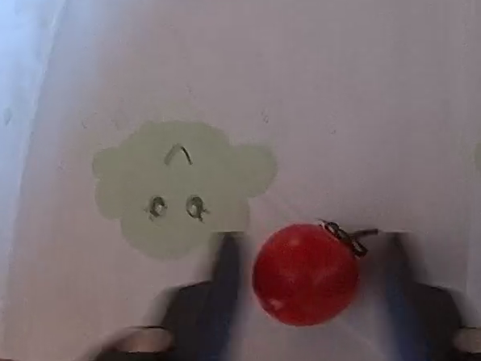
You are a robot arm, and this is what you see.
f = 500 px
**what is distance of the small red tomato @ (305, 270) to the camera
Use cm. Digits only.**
10.9

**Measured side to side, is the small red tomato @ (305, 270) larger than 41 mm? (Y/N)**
N

